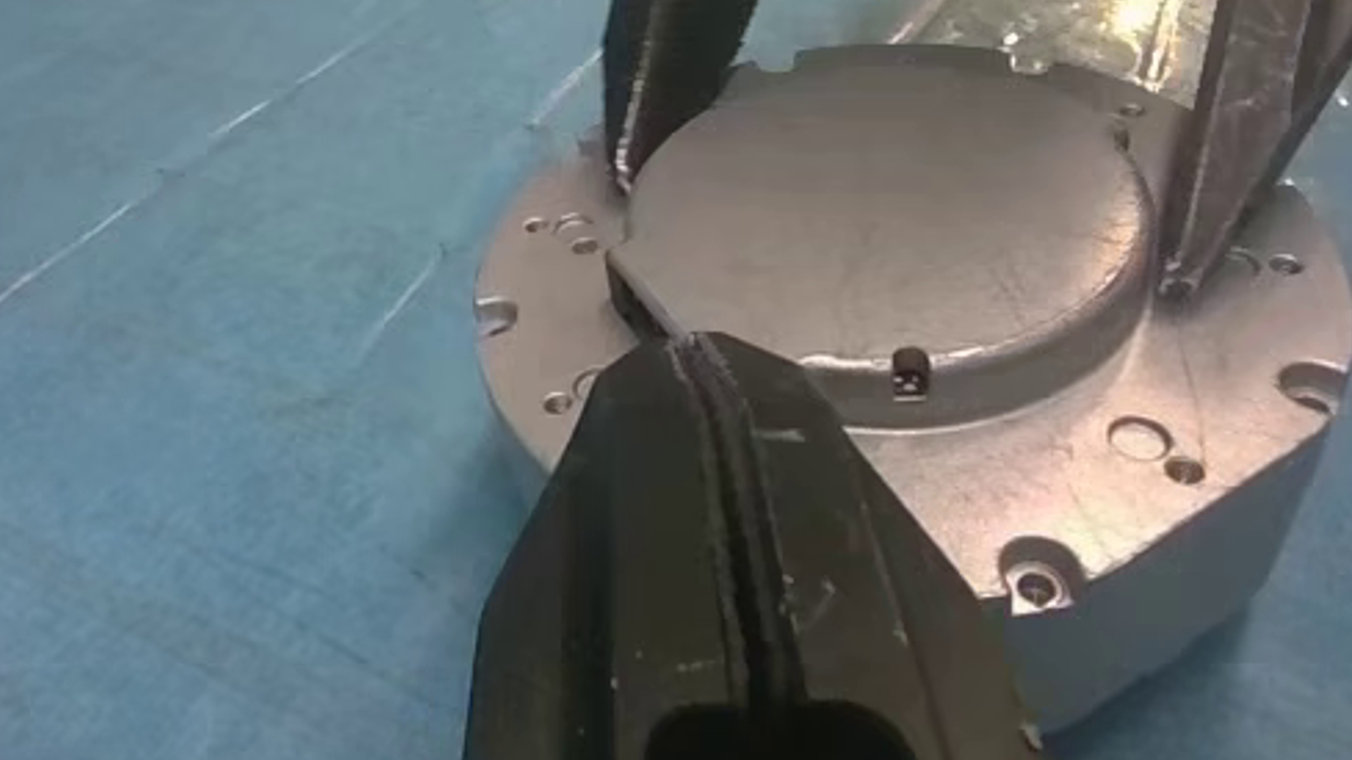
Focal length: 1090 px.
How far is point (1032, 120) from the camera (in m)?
0.125
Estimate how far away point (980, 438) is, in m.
0.102
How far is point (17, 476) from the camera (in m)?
0.179
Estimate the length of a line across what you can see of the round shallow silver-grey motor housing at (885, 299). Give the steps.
Real span ≈ 9.6 cm
Edge pixels: (586, 144), (1292, 510)
Apparent span = √((1292 − 586)² + (510 − 144)²) = 795 px
